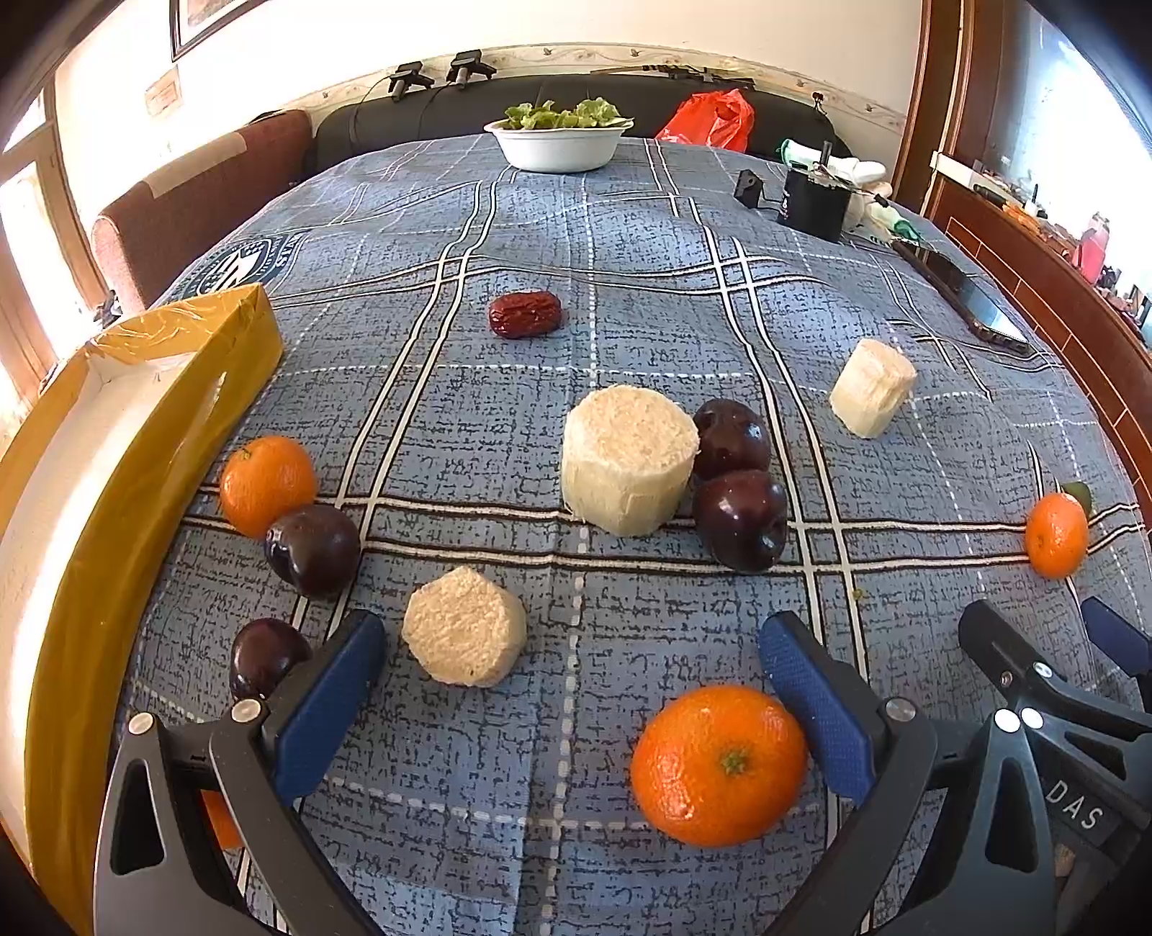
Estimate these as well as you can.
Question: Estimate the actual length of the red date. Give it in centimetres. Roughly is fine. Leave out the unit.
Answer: 3

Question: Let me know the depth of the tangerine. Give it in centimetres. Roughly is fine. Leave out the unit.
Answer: 7

